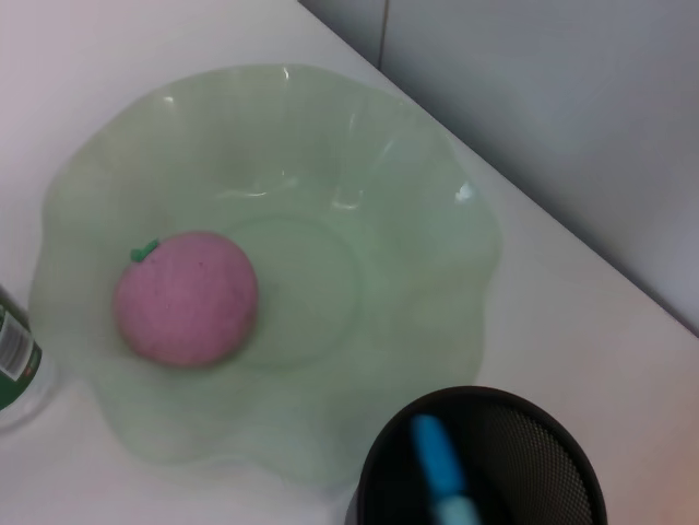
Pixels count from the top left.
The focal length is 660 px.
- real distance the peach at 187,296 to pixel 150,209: 8cm
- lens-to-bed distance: no bed visible
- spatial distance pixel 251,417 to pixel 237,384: 2cm
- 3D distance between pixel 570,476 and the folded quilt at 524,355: not visible
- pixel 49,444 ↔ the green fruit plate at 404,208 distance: 21cm
